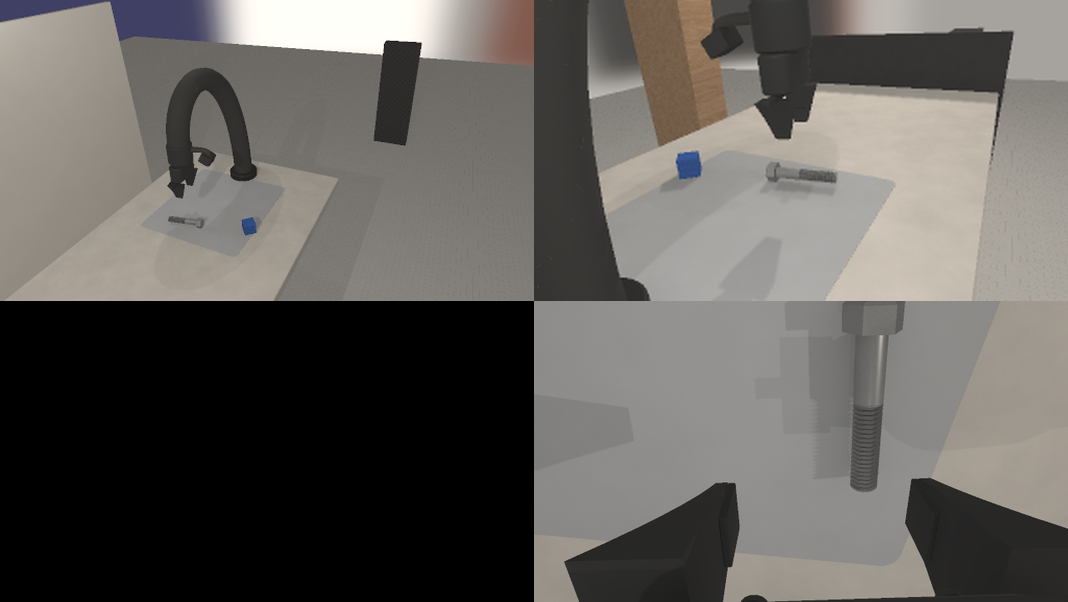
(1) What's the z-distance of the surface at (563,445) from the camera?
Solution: 19.9 centimeters
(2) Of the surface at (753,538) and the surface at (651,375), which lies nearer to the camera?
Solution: The surface at (651,375)
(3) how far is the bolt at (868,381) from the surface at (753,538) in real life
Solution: 13.0 centimeters
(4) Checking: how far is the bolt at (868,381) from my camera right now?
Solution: 17.0 centimeters
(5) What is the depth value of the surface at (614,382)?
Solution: 18.5 centimeters
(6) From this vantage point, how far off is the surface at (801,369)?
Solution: 18.6 centimeters
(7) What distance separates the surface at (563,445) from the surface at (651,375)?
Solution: 6.8 centimeters
